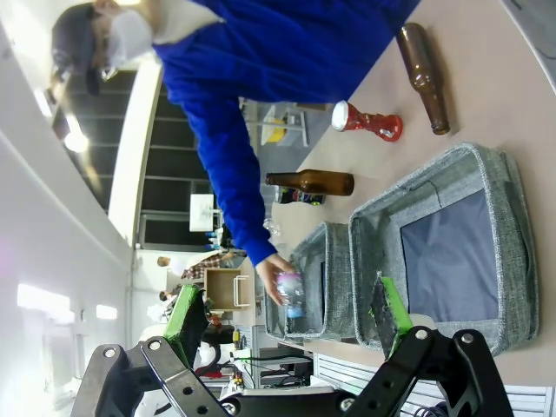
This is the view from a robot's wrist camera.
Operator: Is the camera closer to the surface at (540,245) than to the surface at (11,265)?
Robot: Yes.
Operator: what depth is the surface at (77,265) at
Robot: Around 285.4 cm.
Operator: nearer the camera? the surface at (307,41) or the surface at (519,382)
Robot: The surface at (519,382).
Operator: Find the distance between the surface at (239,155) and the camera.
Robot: Around 71.4 cm.
